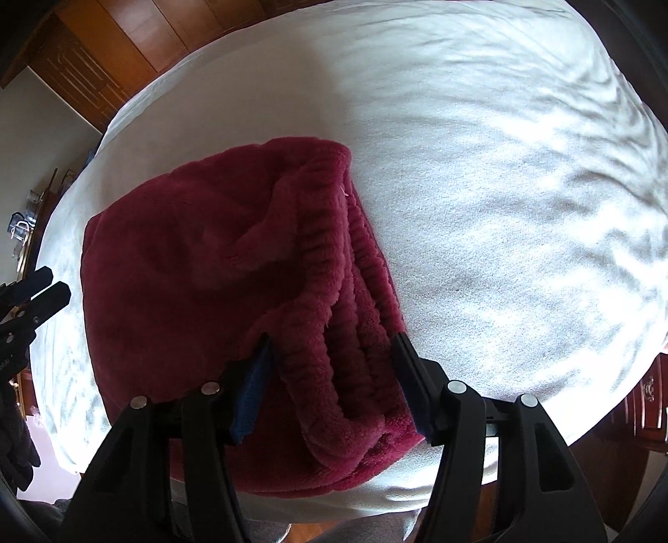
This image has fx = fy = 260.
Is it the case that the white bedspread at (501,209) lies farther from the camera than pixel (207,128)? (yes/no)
No.

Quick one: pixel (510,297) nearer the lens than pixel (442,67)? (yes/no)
Yes.

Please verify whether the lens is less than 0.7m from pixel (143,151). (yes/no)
Yes.

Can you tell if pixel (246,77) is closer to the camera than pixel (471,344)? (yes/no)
No.

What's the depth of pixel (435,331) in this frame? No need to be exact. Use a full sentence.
The camera is separated from pixel (435,331) by 0.18m.

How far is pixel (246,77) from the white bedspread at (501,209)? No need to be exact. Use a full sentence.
Going straight from pixel (246,77) to the white bedspread at (501,209) covers 0.39m.

